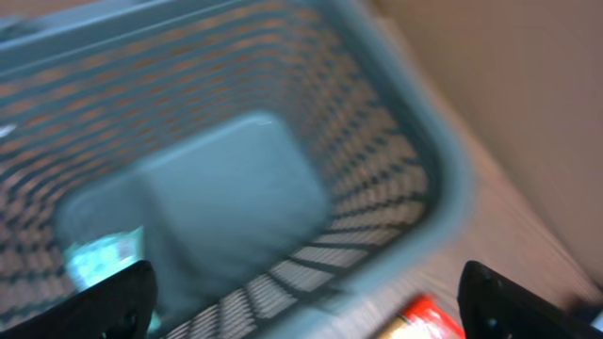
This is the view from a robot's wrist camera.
Would the gripper still be short of the pale green packet at pixel (99, 258) after advancing 30 centimetres in the direction it points?
Answer:
Nope
How far laterally do the gripper fingers have to travel to be aligned with the pale green packet at pixel (99, 258) in cm? Round it.
Answer:
26 to the left
Which way is the basket at pixel (224, 122) from the fingertips, left or right, and how far in cm? Round it.
Answer:
12 to the left
If the gripper moves 30 centimetres in the direction it points, is it still short of the basket at pixel (224, 122), or not?
Answer:
Yep
